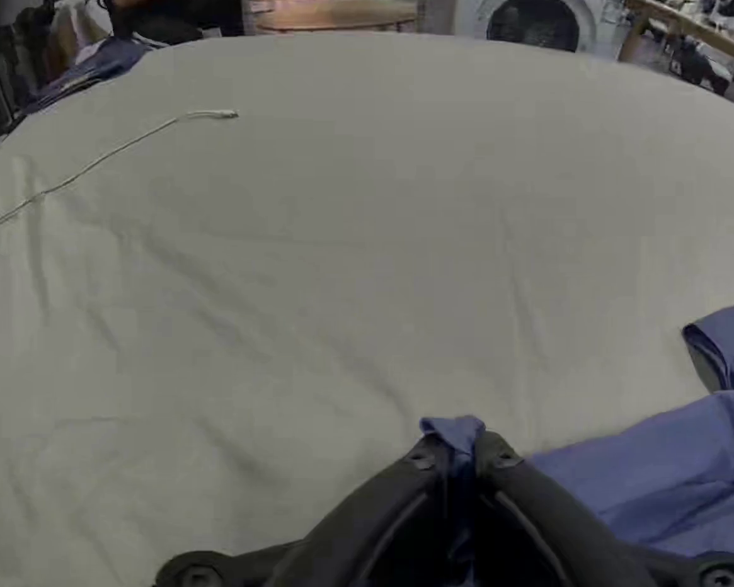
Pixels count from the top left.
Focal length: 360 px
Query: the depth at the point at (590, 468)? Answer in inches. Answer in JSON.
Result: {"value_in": 5.1}
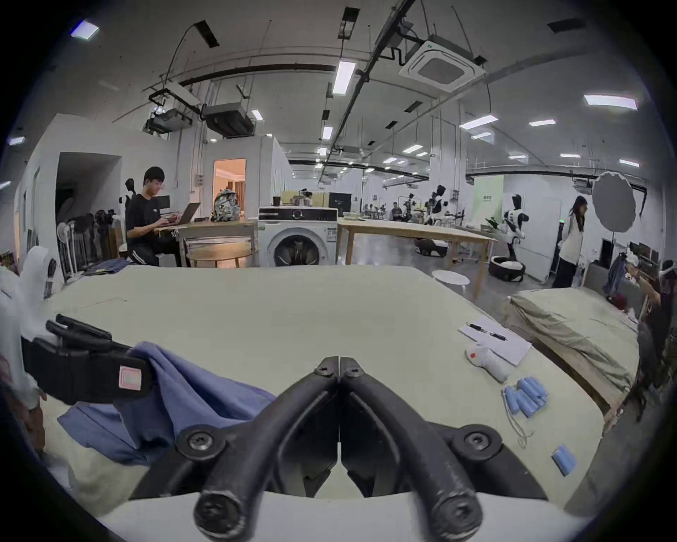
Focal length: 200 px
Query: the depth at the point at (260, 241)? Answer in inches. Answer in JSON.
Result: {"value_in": 54.6}
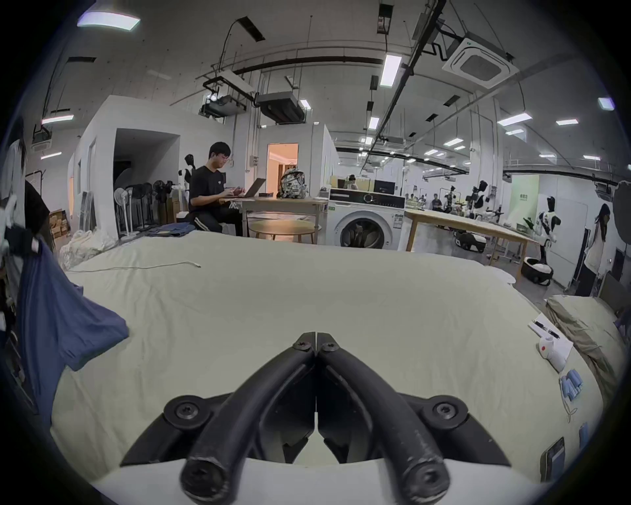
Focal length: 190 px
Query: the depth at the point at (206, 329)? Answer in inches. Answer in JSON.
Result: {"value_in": 12.8}
